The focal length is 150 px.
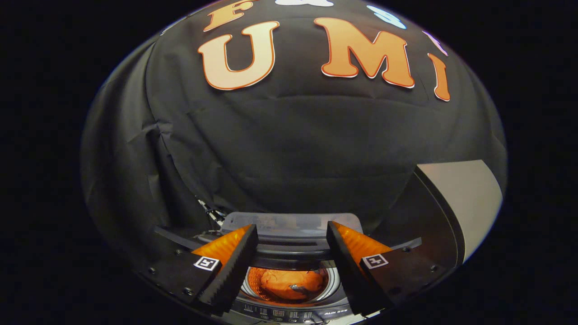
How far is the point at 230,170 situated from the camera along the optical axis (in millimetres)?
515

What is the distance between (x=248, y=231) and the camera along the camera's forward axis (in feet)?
0.425

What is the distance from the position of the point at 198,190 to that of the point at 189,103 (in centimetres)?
39.6

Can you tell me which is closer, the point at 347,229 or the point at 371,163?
the point at 347,229

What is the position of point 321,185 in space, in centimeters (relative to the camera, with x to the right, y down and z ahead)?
(10.1, 7.0, 50.9)

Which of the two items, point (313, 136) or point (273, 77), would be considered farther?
point (313, 136)

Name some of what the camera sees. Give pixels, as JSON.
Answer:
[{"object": "lid", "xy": [293, 224]}, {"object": "clothes", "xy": [289, 284]}]

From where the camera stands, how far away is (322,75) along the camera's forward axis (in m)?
0.293

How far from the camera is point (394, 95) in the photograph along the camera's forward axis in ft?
0.965

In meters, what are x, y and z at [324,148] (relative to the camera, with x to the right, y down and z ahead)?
(0.097, -0.070, 0.435)

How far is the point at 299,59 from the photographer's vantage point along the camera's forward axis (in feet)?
0.874

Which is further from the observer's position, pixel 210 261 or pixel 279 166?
pixel 279 166

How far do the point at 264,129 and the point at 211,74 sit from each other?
265 millimetres

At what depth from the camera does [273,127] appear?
1.330ft

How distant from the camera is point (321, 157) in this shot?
456 mm

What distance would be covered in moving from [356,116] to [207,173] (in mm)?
584

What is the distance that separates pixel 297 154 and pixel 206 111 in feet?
1.123

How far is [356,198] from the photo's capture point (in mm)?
531
